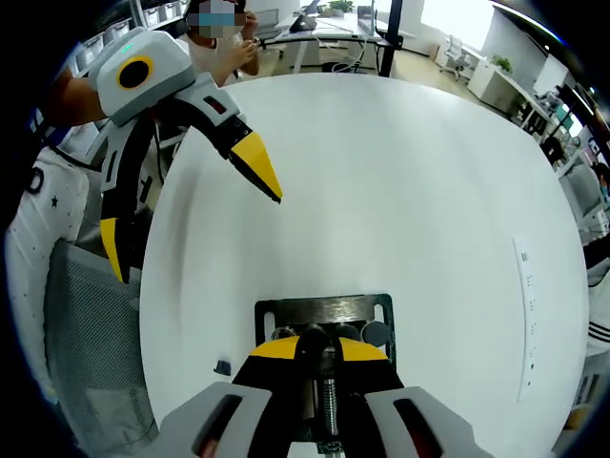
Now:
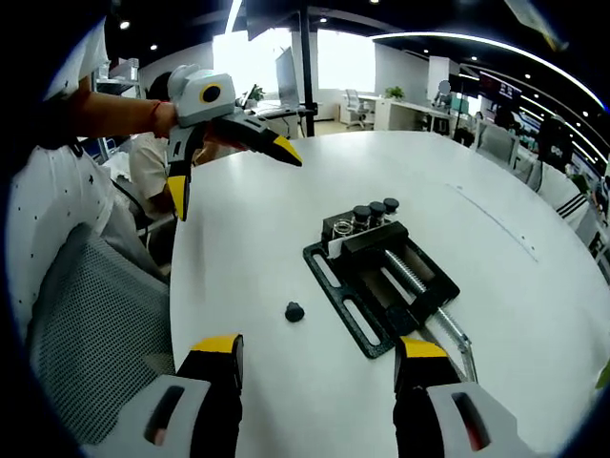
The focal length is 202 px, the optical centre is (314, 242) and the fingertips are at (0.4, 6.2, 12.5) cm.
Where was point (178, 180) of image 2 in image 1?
[109, 226]
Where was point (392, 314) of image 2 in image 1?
[304, 428]
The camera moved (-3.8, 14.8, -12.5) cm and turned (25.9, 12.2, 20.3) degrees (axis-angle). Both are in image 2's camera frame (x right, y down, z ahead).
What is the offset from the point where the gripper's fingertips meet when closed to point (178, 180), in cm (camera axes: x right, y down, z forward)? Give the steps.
In image 1: (109, 226)
Lens distortion: too large to triangulate
Depth ≈ 16.8 cm
Right of the camera ≈ -14.1 cm
Down from the camera ≈ -6.4 cm
From the fingertips = (right, down, depth) − fingertips = (-14.1, -6.4, 16.8) − (0.4, 6.2, 12.5) = (-14.5, -12.6, 4.3) cm
Between the fingers? no
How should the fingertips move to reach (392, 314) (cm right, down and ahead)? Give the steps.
In image 1: (304, 428)
Lens distortion: too large to triangulate
Depth ≈ 16.5 cm
Right of the camera ≈ 7.0 cm
Down from the camera ≈ 6.5 cm
From the fingertips = (right, down, depth) − fingertips = (7.0, 6.5, 16.5) − (0.4, 6.2, 12.5) = (6.6, 0.3, 4.0) cm
Between the fingers? no
